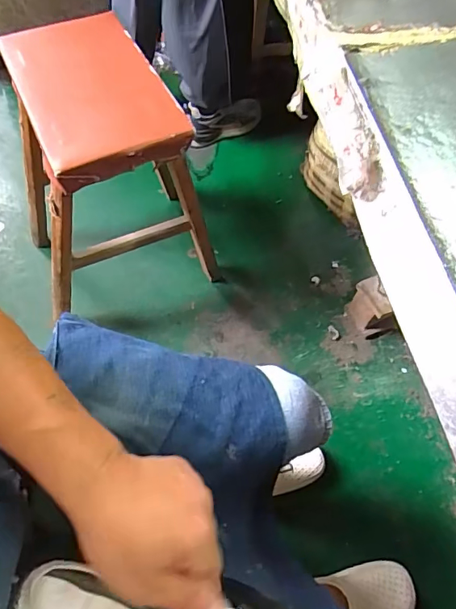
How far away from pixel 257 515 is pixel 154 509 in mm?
208

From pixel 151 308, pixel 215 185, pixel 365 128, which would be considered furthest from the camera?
pixel 215 185

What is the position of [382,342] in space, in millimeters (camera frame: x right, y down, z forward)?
(373, 89, 1129)

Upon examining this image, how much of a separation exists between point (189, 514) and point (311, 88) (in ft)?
1.535

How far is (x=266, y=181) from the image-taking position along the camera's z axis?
4.506 ft

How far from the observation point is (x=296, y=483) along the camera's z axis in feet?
2.987

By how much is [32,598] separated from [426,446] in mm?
890

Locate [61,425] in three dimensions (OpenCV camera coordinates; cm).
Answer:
(-11.1, 8.0, 30.3)

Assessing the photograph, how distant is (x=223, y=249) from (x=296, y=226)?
23.5cm

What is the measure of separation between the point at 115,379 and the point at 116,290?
71.6 cm

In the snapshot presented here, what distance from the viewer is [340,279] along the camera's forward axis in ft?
3.943

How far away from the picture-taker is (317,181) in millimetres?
1285

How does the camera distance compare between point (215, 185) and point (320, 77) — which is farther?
point (215, 185)

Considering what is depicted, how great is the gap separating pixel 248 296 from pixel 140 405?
0.736 metres

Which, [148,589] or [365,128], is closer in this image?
[148,589]

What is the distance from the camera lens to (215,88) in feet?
4.004

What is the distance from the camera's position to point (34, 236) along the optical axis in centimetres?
116.8

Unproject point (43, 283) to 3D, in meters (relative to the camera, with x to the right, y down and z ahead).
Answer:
(-0.447, -0.051, 1.090)

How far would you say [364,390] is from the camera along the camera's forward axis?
1.056 meters

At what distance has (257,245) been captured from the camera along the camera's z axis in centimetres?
120.6

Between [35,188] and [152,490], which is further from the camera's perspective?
[35,188]

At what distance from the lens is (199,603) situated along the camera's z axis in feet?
0.975

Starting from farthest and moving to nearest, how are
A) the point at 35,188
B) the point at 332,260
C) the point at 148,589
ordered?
the point at 332,260 > the point at 35,188 > the point at 148,589
